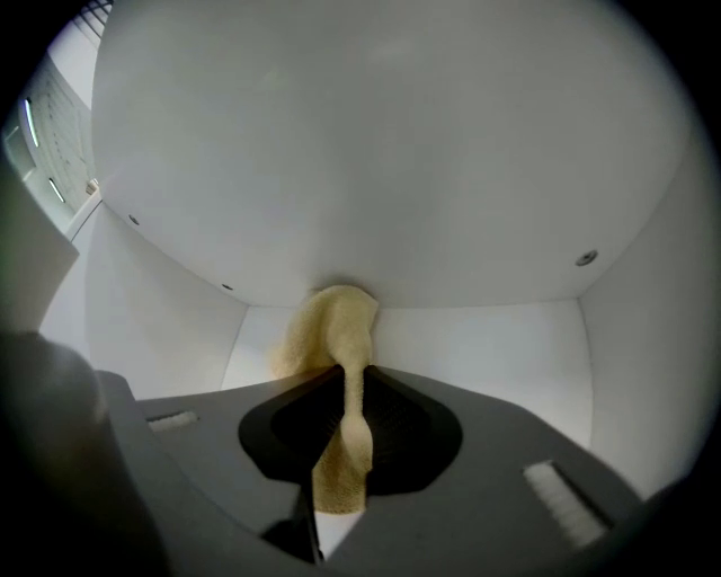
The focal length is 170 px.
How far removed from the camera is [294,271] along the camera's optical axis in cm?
10.8

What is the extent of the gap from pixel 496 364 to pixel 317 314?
0.432ft

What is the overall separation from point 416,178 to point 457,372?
125mm

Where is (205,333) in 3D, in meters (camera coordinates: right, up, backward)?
(-0.193, -0.060, -0.167)

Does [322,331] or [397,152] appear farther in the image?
[322,331]

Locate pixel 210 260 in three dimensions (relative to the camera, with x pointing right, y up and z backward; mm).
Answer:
(-126, 20, -116)

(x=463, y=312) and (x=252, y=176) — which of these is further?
(x=463, y=312)

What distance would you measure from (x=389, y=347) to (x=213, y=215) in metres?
0.148

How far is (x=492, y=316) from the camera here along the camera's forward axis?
0.110m

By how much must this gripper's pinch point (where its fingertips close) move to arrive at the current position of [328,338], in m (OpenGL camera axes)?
(-0.014, 0.017, -0.003)

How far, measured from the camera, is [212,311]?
0.584ft

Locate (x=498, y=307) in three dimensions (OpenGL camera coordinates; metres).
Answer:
(0.107, -0.017, -0.110)

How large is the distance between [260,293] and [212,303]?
0.091 meters

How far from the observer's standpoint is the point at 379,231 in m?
0.067

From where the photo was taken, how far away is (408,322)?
136 mm

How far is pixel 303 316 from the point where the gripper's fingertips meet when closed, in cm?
4.4

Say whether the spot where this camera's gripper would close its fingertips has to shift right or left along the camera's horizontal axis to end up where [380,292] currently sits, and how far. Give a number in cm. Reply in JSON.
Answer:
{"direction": "right", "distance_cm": 2.1}

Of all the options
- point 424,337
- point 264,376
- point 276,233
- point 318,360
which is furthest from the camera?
point 264,376

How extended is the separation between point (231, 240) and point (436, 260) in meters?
0.115

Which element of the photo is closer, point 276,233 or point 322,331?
point 276,233

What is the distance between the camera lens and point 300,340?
0.342 feet

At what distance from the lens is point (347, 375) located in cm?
10.1

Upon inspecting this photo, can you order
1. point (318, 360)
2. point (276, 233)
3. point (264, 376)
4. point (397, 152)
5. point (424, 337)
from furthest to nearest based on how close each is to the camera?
point (264, 376), point (424, 337), point (318, 360), point (276, 233), point (397, 152)

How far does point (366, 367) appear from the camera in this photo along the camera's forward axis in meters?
0.102

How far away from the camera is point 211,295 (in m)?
0.177

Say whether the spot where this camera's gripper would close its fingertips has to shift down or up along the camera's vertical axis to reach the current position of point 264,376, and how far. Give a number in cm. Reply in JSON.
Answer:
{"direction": "down", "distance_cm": 5.3}

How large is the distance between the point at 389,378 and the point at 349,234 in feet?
0.253
